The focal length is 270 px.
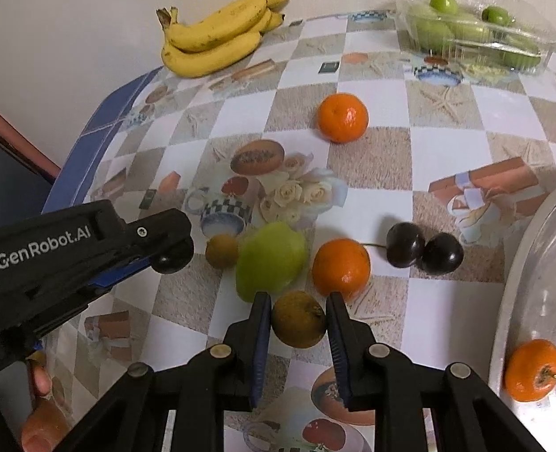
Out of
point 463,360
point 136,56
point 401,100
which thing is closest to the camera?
point 463,360

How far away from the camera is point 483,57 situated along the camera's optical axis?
18.3 centimetres

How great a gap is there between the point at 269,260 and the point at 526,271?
0.157 m

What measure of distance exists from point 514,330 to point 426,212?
99 mm

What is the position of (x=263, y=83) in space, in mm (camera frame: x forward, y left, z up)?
(286, 19, 166)

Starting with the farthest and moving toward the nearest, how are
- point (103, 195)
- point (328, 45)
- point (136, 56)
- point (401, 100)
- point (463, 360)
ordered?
point (136, 56) → point (103, 195) → point (328, 45) → point (401, 100) → point (463, 360)

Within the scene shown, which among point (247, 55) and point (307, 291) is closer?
point (307, 291)

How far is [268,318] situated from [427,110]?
208 mm

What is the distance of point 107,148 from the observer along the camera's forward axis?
40.0 cm

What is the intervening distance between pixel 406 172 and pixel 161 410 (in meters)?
0.199

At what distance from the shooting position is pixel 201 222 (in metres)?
0.235

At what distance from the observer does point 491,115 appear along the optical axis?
166 mm

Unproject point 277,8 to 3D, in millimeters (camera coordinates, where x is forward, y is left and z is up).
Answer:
(326, 8, 341)

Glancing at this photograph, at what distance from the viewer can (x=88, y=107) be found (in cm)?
62.7

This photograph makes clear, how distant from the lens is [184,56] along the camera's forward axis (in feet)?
1.132

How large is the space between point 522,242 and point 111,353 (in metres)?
0.345

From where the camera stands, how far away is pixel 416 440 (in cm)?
4.1

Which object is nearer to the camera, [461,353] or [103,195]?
[461,353]

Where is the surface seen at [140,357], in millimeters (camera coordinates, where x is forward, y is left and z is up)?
(202, 126, -117)

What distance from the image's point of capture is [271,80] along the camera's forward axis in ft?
0.929

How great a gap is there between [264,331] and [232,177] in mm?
168

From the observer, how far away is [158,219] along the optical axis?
0.130 meters

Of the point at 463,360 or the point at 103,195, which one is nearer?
the point at 463,360
